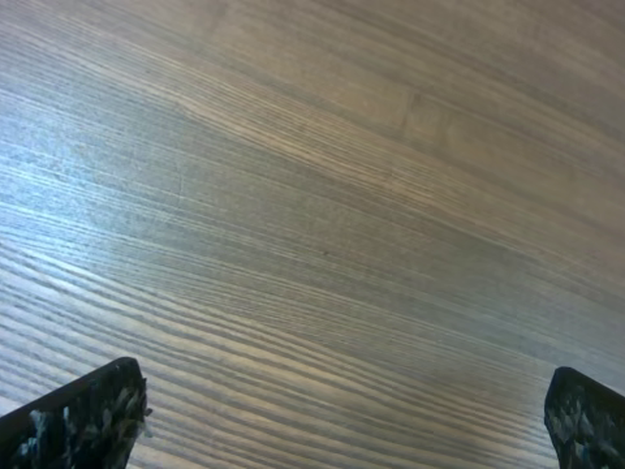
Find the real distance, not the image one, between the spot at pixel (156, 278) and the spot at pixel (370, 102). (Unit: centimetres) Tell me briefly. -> Going straight from the spot at pixel (156, 278) to the spot at pixel (370, 102) covers 20.8 centimetres.
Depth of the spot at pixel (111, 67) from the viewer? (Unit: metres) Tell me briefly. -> The z-distance from the camera to the spot at pixel (111, 67) is 0.304 metres.
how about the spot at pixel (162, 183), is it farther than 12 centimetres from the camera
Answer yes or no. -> Yes.
